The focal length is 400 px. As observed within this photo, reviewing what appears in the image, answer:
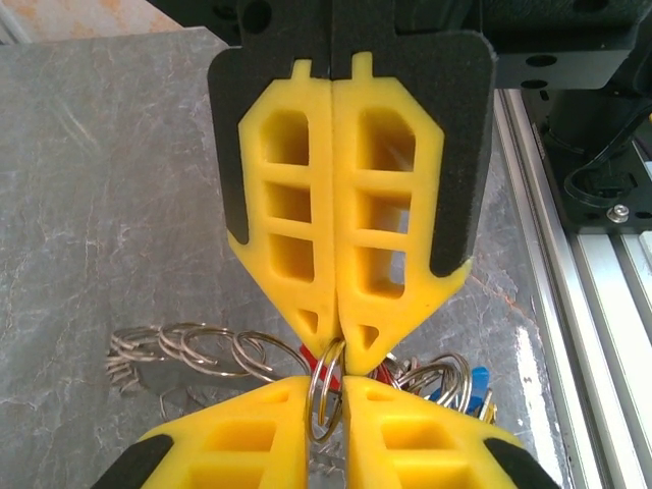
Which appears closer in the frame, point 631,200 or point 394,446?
point 394,446

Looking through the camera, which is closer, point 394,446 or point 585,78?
point 394,446

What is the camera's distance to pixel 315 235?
0.079 m

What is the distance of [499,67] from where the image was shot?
98 mm

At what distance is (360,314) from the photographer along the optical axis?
0.268 feet

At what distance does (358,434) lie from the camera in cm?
6.6

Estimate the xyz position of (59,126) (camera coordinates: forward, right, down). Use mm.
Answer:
(460, -303, -137)

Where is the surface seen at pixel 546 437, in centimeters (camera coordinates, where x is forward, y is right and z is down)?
(22.7, 12.9, 11.0)

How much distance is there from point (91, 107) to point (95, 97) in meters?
0.021

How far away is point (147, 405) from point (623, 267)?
34.3 centimetres

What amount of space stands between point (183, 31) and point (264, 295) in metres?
0.446

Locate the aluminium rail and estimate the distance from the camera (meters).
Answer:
(601,305), 0.266 meters

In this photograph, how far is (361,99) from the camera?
67 mm

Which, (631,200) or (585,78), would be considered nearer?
(585,78)

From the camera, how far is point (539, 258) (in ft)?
0.962

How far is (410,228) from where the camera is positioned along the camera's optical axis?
0.232 ft

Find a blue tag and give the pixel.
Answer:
[477, 382]

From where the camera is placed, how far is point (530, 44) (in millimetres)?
90

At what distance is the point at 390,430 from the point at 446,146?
0.050 m

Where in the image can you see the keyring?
(326,384)
